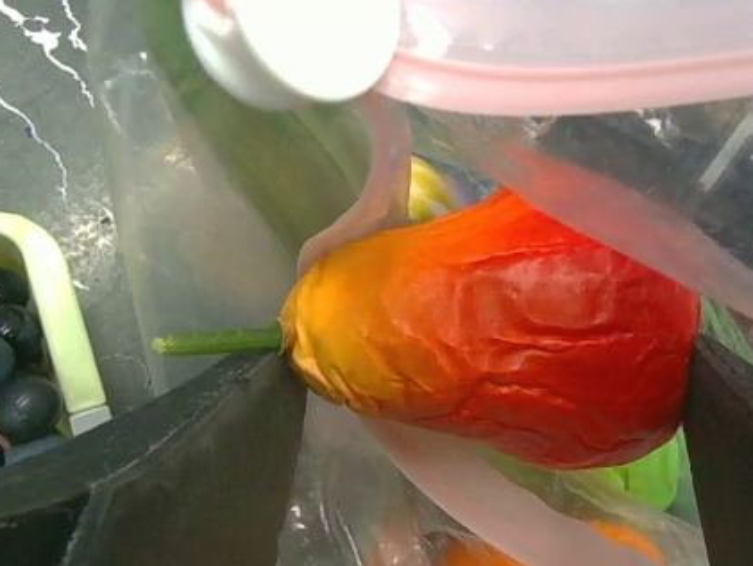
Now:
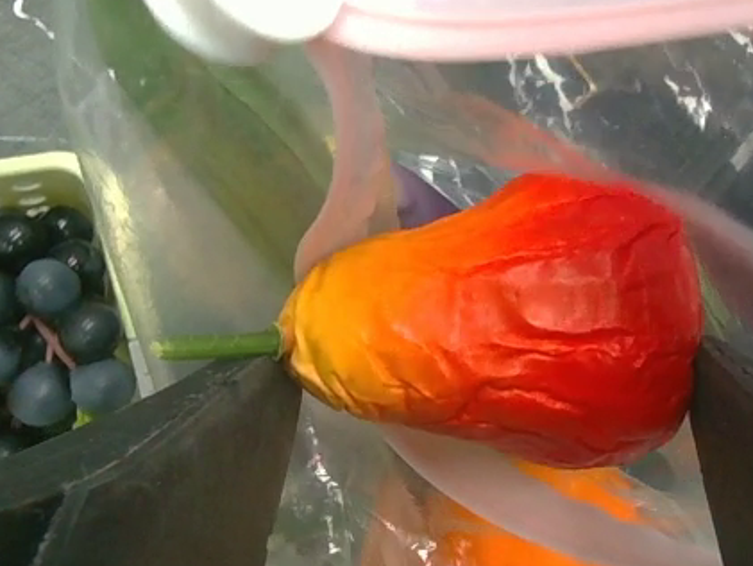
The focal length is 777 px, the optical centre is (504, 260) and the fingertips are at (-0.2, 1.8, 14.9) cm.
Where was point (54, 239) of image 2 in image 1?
out of view
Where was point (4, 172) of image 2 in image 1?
out of view
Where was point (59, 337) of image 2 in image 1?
out of view
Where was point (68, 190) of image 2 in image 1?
[0, 251]
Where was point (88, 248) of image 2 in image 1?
[22, 313]
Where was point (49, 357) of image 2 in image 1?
out of view
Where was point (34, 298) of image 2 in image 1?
out of view
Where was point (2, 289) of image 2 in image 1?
out of view
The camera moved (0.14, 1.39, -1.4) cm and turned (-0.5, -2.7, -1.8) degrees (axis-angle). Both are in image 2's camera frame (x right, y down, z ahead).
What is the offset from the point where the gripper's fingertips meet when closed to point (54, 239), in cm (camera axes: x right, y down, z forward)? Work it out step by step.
Match in image 1: out of view, so can't triangulate
Depth by eye ≈ 25.5 cm
Right of the camera ≈ -15.0 cm
Down from the camera ≈ -0.7 cm
Offset = (right, down, depth) − fingertips = (-15.0, -0.7, 25.5) − (-0.2, 1.8, 14.9) = (-14.8, -2.5, 10.6) cm
Would closing now pinch that exact spot? no
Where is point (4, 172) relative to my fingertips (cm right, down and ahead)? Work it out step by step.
Match in image 1: out of view, so can't triangulate
Depth by eye ≈ 24.2 cm
Right of the camera ≈ -15.8 cm
Down from the camera ≈ -2.8 cm
Offset = (right, down, depth) − fingertips = (-15.8, -2.8, 24.2) − (-0.2, 1.8, 14.9) = (-15.6, -4.6, 9.3) cm
Would closing now pinch that exact spot? no
